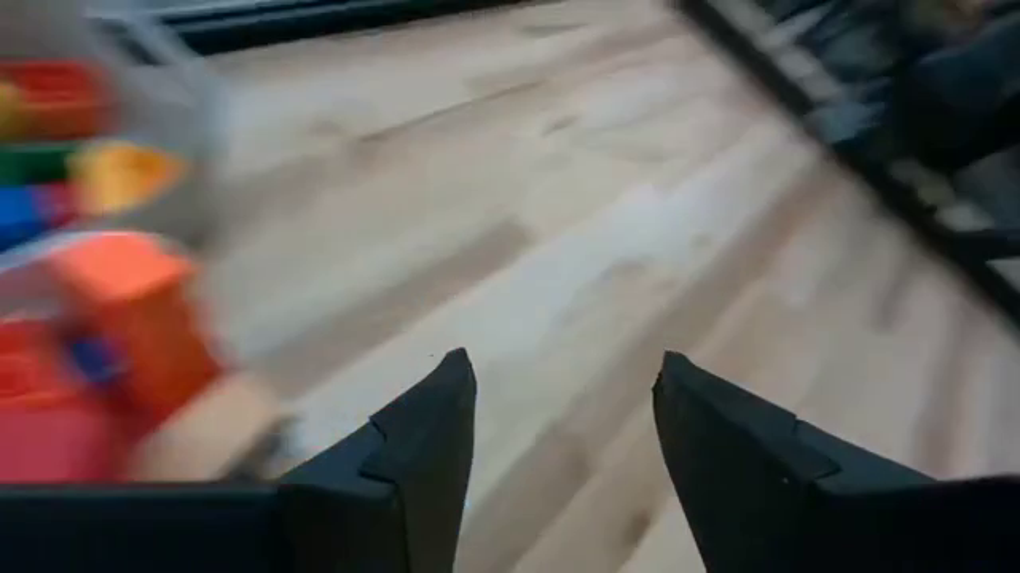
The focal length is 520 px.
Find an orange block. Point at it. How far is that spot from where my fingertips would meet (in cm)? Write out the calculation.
Where the fingertips would meet: at (562, 381), depth ≈ 11.0 cm
Orange block: at (121, 277), depth ≈ 15.9 cm
Ahead = object depth − fingertip depth = 15.9 − 11.0 = 4.9 cm
Right of the fingertips ≈ -13.3 cm
Down from the fingertips ≈ -2.3 cm
Distance = √(ahead² + right² + down²) = √(4.9² + (-13.3)² + (-2.3)²) = 14.4 cm
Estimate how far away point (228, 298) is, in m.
0.264
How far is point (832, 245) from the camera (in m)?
0.527
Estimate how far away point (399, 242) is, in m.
0.322
